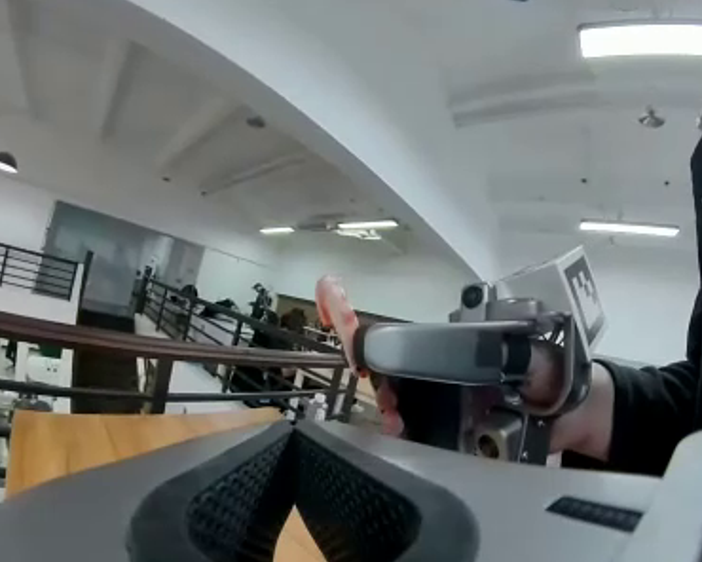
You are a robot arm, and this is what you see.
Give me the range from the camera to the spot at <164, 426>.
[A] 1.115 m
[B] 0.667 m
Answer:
B
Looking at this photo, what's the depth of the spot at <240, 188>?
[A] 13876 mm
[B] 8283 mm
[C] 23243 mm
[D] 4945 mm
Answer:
D
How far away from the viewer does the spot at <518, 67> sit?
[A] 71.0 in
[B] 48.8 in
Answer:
A
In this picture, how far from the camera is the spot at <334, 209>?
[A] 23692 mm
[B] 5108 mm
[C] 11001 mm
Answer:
B
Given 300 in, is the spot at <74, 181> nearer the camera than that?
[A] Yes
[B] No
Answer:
A
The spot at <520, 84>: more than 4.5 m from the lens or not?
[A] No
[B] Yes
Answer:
A
